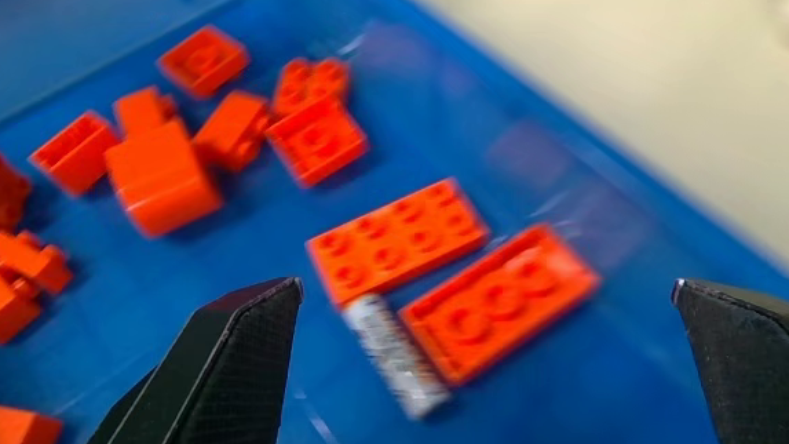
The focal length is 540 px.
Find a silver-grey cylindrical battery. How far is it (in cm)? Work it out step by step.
Location: (406, 371)
Edge pixels: (355, 299), (432, 409)
Span in pixels = √((432 - 355)² + (409 - 299)²) = 134 px
True span ≈ 4.6 cm
Depth = focal length × true span / span in pixels = 540 × 4.6 / 134 = 18.5 cm
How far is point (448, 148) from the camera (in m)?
0.22
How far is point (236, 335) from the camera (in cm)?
7.1
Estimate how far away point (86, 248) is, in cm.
22.3
